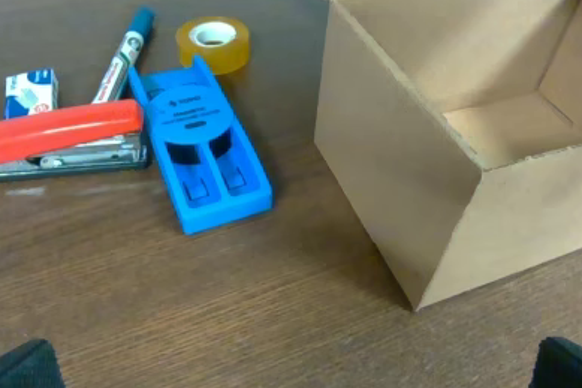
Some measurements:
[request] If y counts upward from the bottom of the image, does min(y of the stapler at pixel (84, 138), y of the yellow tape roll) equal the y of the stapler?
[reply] yes
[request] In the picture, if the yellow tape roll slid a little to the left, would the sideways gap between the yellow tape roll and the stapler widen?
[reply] no
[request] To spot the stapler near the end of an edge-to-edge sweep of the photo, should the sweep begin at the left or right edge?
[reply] right
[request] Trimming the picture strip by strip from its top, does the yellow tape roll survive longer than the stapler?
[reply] no
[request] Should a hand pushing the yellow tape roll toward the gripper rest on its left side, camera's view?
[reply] yes
